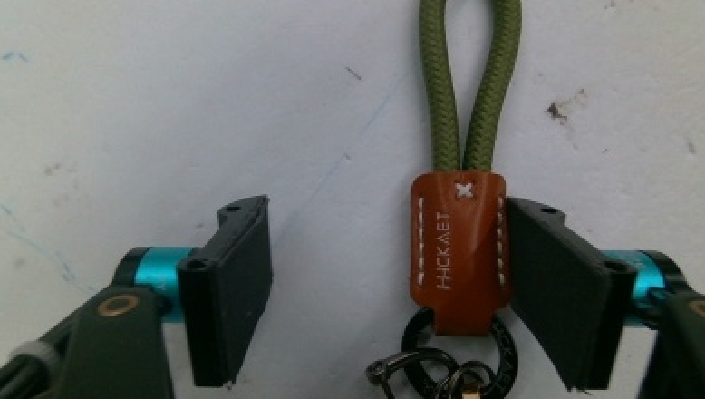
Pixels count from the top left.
Question: Tell me the distance from the viewpoint to the clasp at x=444, y=360.
Answer: 9.6 cm

Question: What distance is pixel x=15, y=300 from the camera at?
Answer: 10.1 cm

Question: Depth reading at pixel x=450, y=274?
Answer: 9.2 cm

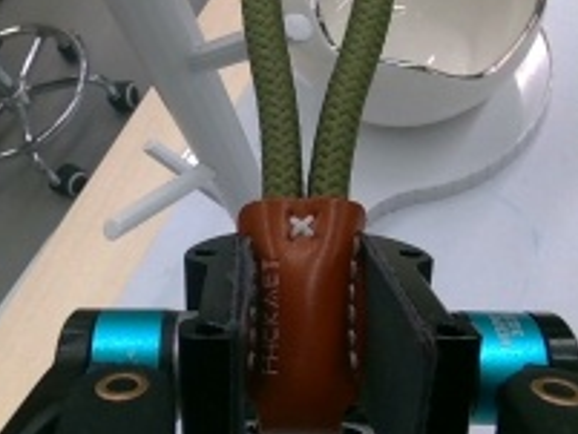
Question: Tell me the distance from the viewpoint to pixel x=404, y=87.
Answer: 30.6 cm

Question: What distance is the post at x=168, y=44 from the camera at?
Answer: 17.2 cm

Question: Depth reading at pixel x=271, y=271?
Answer: 9.6 cm

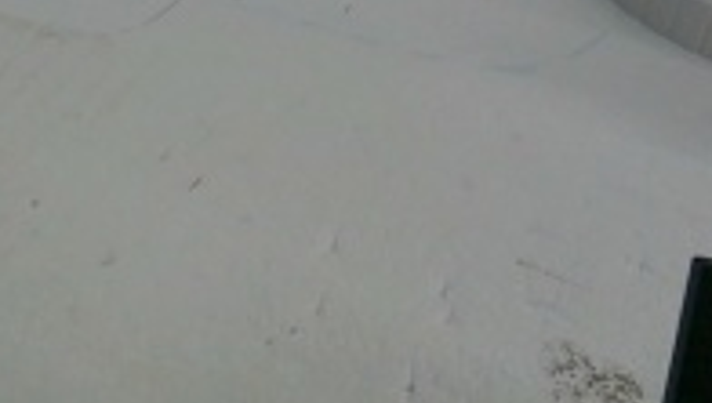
Question: Tell me the distance from the viewpoint to pixel x=408, y=186.
Answer: 20.9 cm

Question: What distance is pixel x=365, y=107 from the camera at?
Answer: 23.0 cm

Question: Depth reading at pixel x=702, y=176?
Answer: 21.2 cm

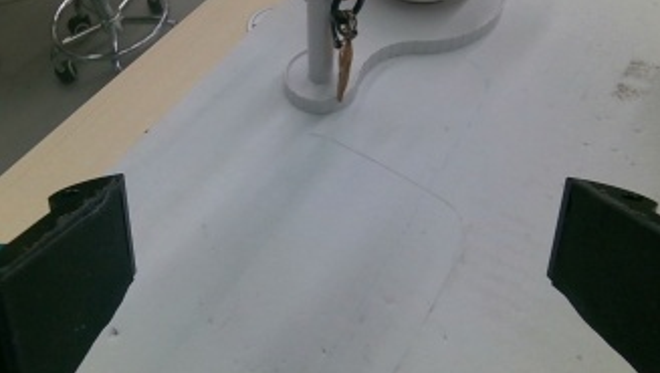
Question: Tell me the distance from the viewpoint to pixel x=487, y=103.
Answer: 34.6 cm

Question: What distance is pixel x=362, y=63 from the camera at?
Answer: 34.7 cm

Question: Depth reading at the small keychain at x=348, y=19?
Answer: 27.2 cm

